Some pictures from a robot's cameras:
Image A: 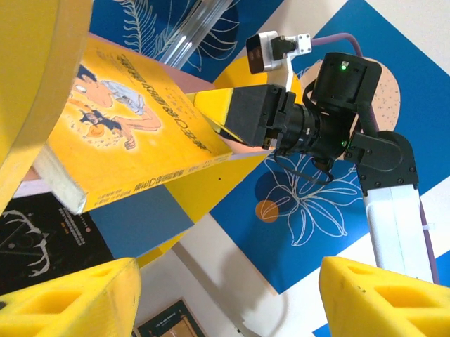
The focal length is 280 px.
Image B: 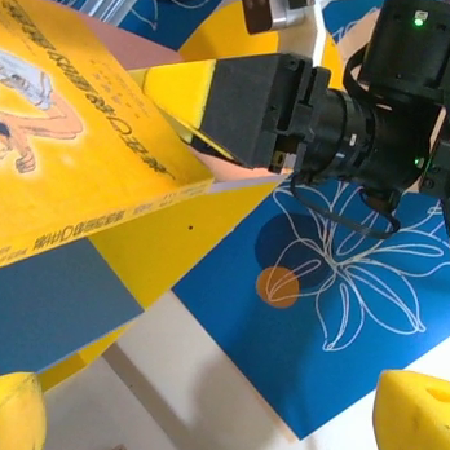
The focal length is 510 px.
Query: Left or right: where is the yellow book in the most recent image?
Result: Left.
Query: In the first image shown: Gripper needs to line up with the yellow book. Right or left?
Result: Left.
